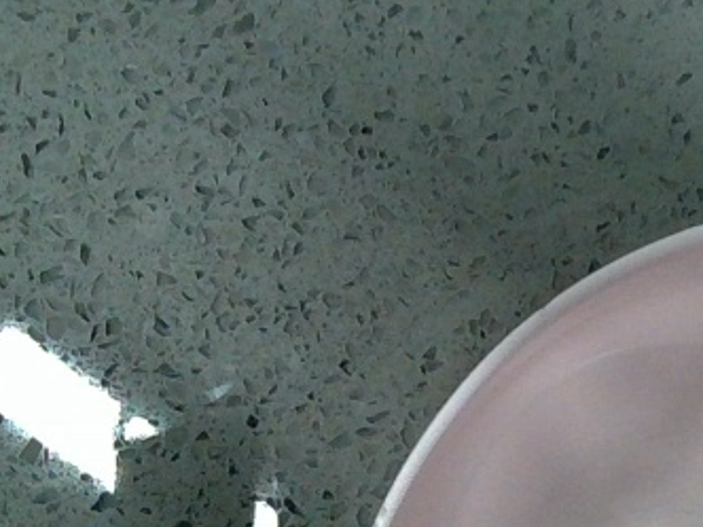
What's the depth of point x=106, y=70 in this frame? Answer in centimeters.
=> 13.4
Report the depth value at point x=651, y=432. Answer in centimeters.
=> 13.0
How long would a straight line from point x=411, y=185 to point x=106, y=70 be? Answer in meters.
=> 0.049
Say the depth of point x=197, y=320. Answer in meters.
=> 0.132
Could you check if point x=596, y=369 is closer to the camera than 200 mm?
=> Yes
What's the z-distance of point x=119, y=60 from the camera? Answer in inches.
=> 5.3
